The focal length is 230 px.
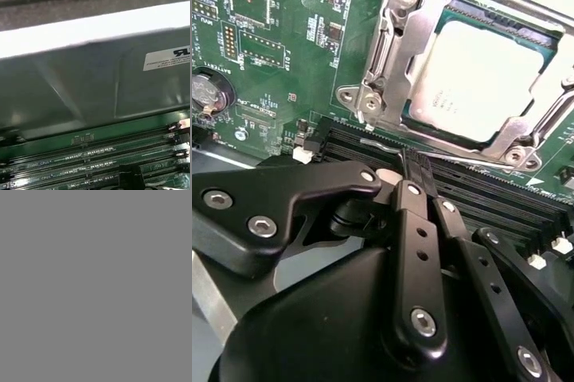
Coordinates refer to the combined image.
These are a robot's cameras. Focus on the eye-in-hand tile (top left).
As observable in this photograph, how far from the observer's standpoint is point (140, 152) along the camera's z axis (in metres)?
0.174

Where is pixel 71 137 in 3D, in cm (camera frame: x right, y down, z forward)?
(-1.8, 3.3, 18.2)

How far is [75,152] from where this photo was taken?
17.8cm

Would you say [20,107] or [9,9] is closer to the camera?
[9,9]

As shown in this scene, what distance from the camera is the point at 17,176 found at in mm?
174

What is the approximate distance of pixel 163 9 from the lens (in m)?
0.040

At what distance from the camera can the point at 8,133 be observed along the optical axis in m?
0.167

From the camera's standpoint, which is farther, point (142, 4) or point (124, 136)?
point (124, 136)

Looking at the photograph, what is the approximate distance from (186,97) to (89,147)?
8.3 cm

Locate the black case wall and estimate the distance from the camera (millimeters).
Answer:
(110, 73), 88 millimeters

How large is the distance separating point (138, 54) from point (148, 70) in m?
0.018

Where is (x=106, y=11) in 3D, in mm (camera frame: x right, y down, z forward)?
(2, -15, 41)

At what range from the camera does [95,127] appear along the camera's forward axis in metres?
0.185

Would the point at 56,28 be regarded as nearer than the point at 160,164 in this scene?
Yes

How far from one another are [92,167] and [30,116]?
6.8 cm

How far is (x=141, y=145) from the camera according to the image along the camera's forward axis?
0.175 metres

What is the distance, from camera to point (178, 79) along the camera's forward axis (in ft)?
0.359
